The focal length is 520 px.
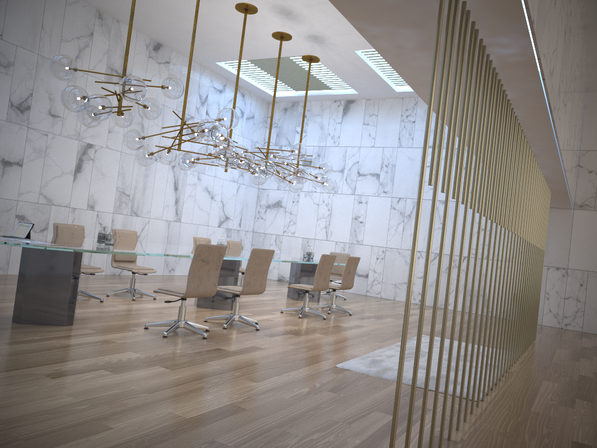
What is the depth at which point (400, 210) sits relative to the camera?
12.7 meters

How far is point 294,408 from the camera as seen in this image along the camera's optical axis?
139 inches

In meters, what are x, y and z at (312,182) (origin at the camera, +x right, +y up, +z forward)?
(0.37, 1.11, 13.95)

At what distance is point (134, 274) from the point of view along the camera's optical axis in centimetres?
783

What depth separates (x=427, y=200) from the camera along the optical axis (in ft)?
40.6

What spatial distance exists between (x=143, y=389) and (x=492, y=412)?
2623mm

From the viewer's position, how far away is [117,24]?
1010 centimetres

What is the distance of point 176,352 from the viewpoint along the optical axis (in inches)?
186

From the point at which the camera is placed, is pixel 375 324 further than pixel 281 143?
No

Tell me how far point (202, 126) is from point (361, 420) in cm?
414

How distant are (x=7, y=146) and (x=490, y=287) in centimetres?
782

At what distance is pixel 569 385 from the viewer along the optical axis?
5.33 m

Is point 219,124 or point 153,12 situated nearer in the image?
point 219,124

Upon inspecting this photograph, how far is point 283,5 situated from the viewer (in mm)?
8597

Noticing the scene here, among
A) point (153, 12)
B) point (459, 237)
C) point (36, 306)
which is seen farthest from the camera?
point (459, 237)

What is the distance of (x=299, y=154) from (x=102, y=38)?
186 inches

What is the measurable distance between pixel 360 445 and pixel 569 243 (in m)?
9.49

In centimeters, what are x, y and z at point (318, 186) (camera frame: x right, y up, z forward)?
(35, 67, 920)

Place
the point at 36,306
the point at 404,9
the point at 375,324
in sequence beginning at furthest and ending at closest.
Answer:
the point at 375,324 > the point at 36,306 > the point at 404,9

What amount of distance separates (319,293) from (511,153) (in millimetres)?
6252

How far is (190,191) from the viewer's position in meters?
12.3

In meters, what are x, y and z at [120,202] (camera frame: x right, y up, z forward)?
(-3.63, 0.45, 10.55)

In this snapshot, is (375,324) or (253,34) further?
(253,34)
